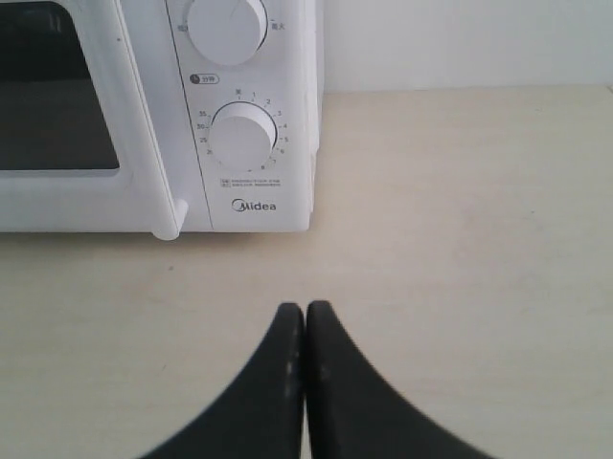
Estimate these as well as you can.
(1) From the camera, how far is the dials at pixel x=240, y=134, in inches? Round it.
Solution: 13 in
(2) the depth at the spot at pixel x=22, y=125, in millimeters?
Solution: 358 mm
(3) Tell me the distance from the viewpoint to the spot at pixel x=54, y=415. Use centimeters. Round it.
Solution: 29 cm
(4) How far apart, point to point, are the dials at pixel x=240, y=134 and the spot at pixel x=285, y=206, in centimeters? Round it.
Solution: 8 cm
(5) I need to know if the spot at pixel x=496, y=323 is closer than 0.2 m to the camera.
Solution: No
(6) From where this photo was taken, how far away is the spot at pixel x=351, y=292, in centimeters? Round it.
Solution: 36 cm
